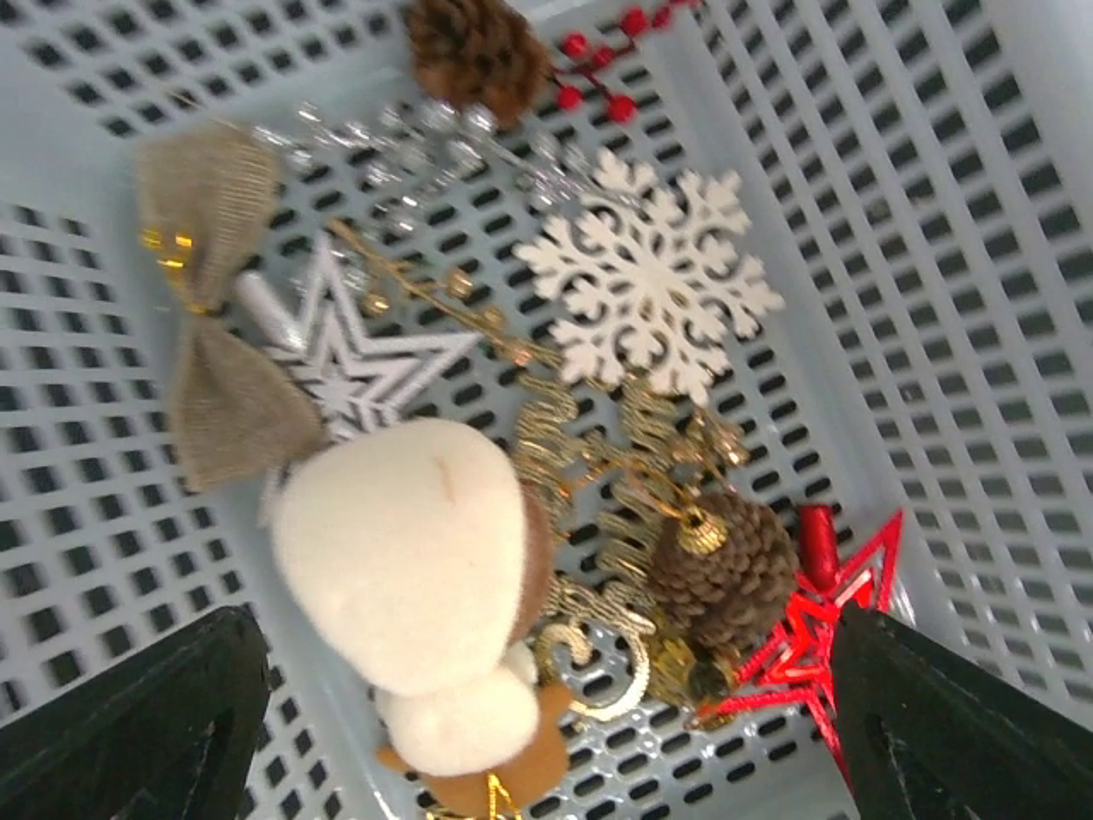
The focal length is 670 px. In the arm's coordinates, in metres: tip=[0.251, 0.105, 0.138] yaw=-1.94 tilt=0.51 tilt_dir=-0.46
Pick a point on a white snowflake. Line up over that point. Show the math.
White snowflake: pixel (651, 277)
Going straight down, the gripper lands at: (538, 553)
Gap right in the picture ≈ 0.037 m
Gap up in the picture ≈ 0.086 m
Picture right, in the arm's axes = (cos(yaw), sin(yaw)) = (cos(-1.94), sin(-1.94)) = (-0.361, -0.933)
Picture up, in the arm's axes = (-sin(yaw), cos(yaw)) = (0.933, -0.361)
Move = gap right × picture right + gap up × picture up = 0.037 × (-0.361, -0.933) + 0.086 × (0.933, -0.361) = (0.067, -0.066) m
New position = tip + move = (0.251, 0.105) + (0.067, -0.066) = (0.318, 0.039) m
Length of the move = √(0.067² + (-0.066)²) = 0.094 m
Lined up before the move (within 0.02 m)? 0.094 ≥ 0.02, so no
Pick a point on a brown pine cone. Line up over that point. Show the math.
Brown pine cone: pixel (480, 52)
Going straight down, the gripper lands at: (538, 553)
Gap right in the picture ≈ -0.018 m
Gap up in the picture ≈ 0.140 m
Picture right, in the arm's axes = (cos(yaw), sin(yaw)) = (cos(-1.94), sin(-1.94)) = (-0.361, -0.933)
Picture up, in the arm's axes = (-sin(yaw), cos(yaw)) = (0.933, -0.361)
Move = gap right × picture right + gap up × picture up = -0.018 × (-0.361, -0.933) + 0.140 × (0.933, -0.361) = (0.137, -0.034) m
New position = tip + move = (0.251, 0.105) + (0.137, -0.034) = (0.388, 0.071) m
Length of the move = √(0.137² + (-0.034)²) = 0.141 m
Lined up before the move (within 0.02 m)? 0.141 ≥ 0.02, so no
